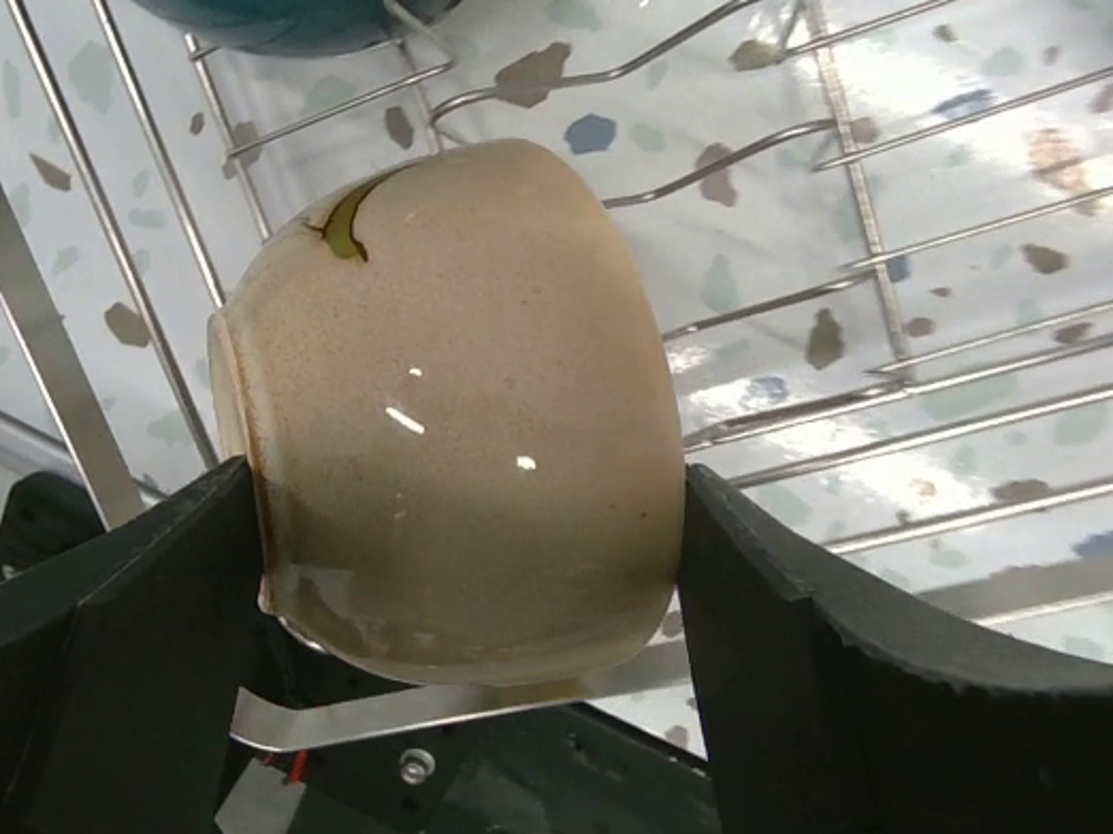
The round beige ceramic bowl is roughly 0.066 m across.
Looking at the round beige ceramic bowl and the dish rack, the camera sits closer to the round beige ceramic bowl.
